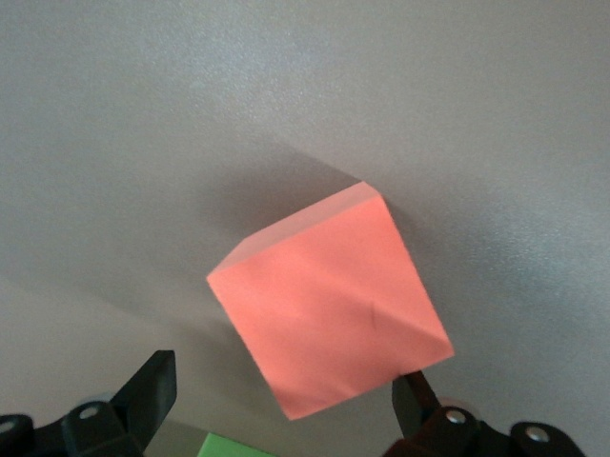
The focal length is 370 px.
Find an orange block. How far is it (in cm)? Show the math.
Position in the image: (322, 295)
Edges: (245, 344), (413, 265)
Apparent span = sqrt((413 - 245)^2 + (344 - 265)^2) = 186 px
True span ≈ 6.2 cm
Distance = focal length * true span / apparent span = 370 * 6.2 / 186 = 12.3 cm
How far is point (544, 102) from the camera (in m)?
0.156
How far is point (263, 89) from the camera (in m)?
0.162
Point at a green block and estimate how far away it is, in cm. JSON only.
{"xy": [216, 443], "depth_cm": 20.0}
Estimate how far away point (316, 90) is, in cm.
16.1
